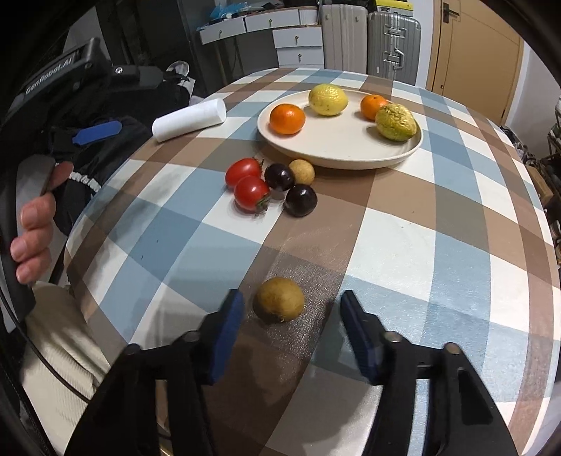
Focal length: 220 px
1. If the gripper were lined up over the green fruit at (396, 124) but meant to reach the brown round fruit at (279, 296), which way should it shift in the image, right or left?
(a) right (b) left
(b) left
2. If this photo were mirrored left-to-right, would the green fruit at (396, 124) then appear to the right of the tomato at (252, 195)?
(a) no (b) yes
(a) no
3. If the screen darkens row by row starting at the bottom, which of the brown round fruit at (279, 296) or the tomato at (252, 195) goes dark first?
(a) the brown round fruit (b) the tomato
(a) the brown round fruit
